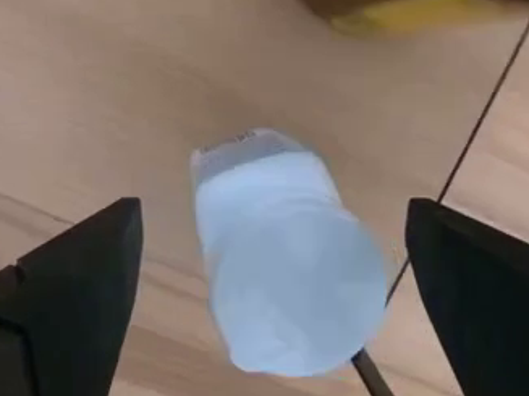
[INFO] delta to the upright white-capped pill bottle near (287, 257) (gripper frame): 0.2 cm right; 0.9 cm down; 0.1 cm back
